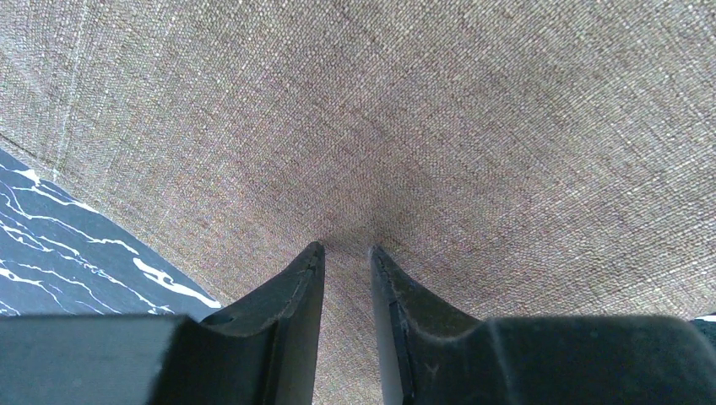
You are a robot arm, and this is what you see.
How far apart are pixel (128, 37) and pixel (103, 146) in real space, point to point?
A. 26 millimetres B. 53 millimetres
B
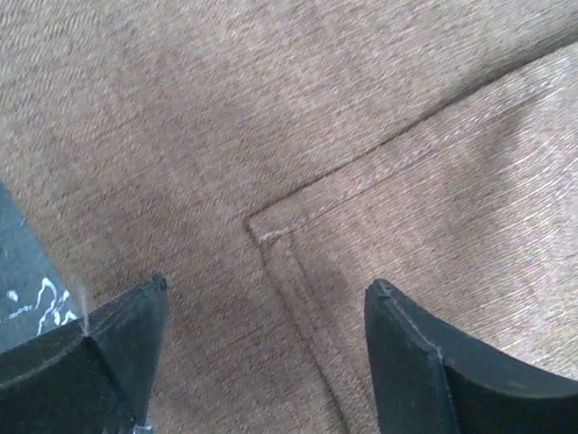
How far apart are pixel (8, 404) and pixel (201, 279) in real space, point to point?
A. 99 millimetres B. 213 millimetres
A
